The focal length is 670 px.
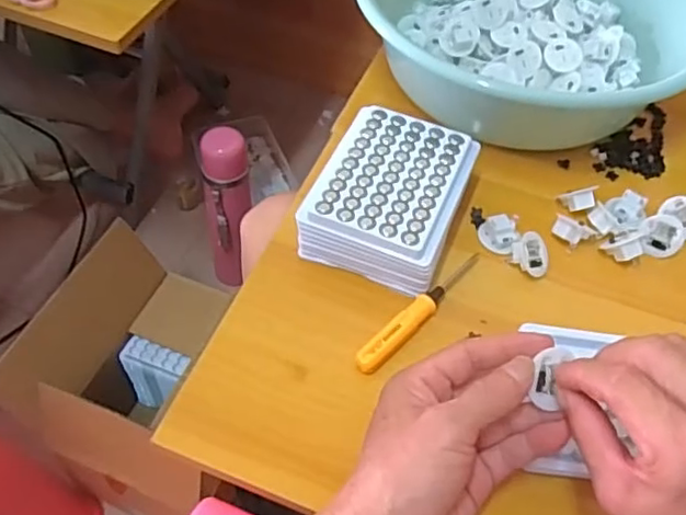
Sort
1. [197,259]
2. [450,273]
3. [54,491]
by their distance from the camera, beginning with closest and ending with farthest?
[450,273], [54,491], [197,259]

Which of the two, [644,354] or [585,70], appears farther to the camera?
[585,70]

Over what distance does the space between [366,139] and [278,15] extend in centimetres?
73.0

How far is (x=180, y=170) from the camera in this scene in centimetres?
111.4

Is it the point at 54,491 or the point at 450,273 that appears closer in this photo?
the point at 450,273

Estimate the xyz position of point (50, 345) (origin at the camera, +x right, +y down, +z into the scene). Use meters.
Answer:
(-0.320, 0.097, 0.734)

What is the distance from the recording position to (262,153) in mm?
1176

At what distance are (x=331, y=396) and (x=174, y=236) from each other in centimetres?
70.4

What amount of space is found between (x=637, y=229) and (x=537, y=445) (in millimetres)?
222

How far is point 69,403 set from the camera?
698 mm

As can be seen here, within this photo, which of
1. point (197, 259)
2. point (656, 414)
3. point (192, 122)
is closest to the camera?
point (656, 414)

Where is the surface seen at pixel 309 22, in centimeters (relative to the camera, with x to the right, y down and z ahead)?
(-5.6, -39.7, 113.0)

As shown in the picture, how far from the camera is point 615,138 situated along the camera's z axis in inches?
22.47

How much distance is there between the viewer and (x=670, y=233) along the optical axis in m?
0.500

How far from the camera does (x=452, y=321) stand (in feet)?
1.526

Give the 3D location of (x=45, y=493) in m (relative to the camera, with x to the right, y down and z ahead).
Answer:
(-0.326, 0.259, 0.735)

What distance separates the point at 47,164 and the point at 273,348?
0.657m

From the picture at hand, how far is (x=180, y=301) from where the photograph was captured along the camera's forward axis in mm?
859

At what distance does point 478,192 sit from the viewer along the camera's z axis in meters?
0.537

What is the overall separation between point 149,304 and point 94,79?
0.561 m

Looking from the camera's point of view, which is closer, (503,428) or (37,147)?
(503,428)

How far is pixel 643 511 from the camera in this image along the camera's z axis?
29.8cm

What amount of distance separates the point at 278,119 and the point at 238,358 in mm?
840
